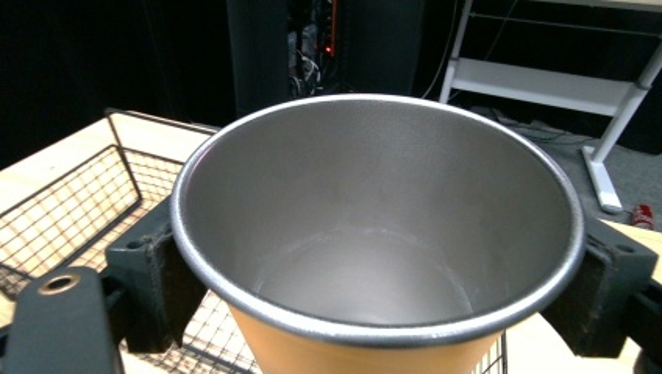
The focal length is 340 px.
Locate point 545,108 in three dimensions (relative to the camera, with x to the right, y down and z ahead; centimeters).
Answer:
(113.2, -41.4, 177.3)

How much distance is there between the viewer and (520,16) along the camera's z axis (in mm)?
1553

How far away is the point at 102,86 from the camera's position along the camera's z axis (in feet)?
3.583

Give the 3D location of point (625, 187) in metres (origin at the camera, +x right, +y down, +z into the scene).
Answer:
(1.244, 0.004, 1.420)

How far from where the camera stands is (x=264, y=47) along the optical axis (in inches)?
58.16

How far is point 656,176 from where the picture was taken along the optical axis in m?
1.483

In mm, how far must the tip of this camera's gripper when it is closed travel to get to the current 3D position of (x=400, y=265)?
27

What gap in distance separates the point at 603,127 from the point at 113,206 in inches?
82.60

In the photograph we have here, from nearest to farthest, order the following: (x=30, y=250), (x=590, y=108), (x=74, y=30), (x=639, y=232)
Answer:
1. (x=30, y=250)
2. (x=639, y=232)
3. (x=74, y=30)
4. (x=590, y=108)

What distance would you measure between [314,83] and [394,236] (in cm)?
176.6

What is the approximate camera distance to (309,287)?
0.119 meters

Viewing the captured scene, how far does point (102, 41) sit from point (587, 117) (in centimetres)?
212.4

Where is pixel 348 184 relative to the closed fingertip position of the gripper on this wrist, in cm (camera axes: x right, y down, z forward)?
(-0.3, -0.7, 0.2)

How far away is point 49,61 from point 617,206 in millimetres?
1948

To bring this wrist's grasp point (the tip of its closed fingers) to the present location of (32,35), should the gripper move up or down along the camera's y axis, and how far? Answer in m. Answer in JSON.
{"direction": "up", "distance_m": 0.403}

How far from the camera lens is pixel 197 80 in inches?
58.59

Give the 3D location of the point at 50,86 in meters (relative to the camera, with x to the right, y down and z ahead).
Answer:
(-0.785, -0.282, 0.945)

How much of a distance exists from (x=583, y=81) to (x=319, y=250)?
5.592ft

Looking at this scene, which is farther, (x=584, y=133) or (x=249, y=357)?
(x=584, y=133)

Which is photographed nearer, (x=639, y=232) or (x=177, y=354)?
(x=177, y=354)

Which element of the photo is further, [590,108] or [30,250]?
[590,108]

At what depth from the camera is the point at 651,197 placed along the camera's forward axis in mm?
1376

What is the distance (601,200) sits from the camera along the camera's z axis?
1.313 m

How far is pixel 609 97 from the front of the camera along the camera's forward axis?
1.379 metres

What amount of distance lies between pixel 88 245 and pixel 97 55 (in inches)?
39.02

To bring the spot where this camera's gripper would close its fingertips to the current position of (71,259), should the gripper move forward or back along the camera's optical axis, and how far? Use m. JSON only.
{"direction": "forward", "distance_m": 0.210}

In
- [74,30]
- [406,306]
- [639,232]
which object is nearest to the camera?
[406,306]
